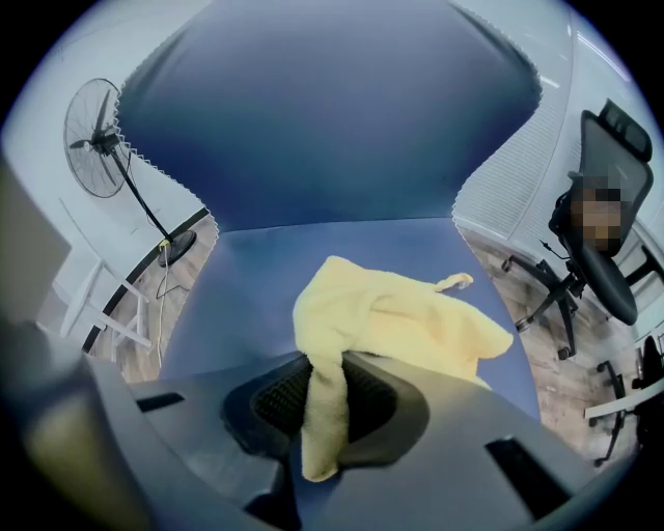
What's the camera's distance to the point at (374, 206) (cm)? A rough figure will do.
That's 18 cm.
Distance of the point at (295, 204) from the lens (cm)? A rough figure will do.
About 18 cm.
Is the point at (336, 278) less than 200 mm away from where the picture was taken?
Yes
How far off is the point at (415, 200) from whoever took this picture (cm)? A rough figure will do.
About 18 cm.
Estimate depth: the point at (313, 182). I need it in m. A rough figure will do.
The depth is 0.16 m.
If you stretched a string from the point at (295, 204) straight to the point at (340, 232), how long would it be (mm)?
It's about 66 mm.
